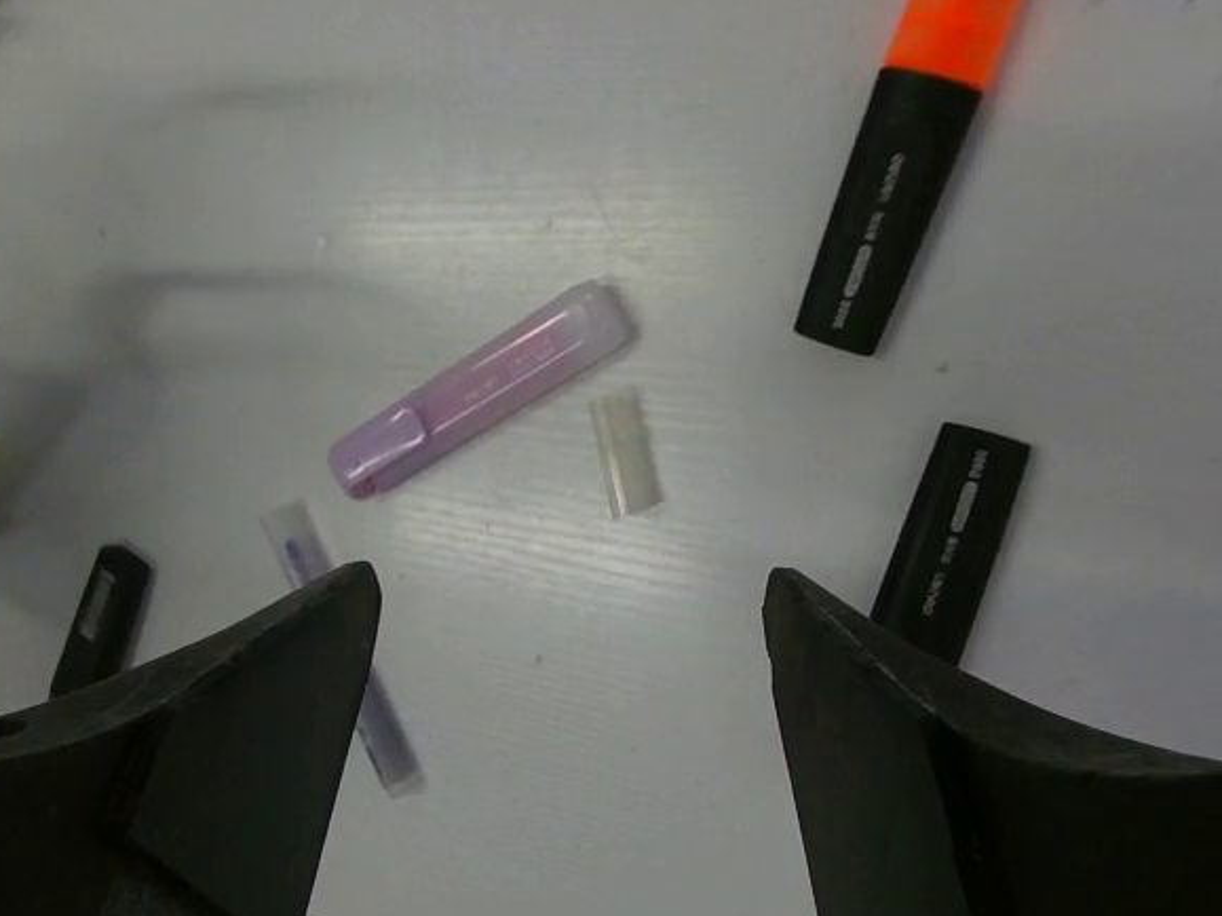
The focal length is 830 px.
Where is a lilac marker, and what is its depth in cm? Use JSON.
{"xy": [583, 326], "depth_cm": 26.0}
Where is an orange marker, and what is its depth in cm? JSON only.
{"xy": [957, 22], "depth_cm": 20.7}
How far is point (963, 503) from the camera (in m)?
0.23
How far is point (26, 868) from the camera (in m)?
0.06
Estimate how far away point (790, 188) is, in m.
0.24
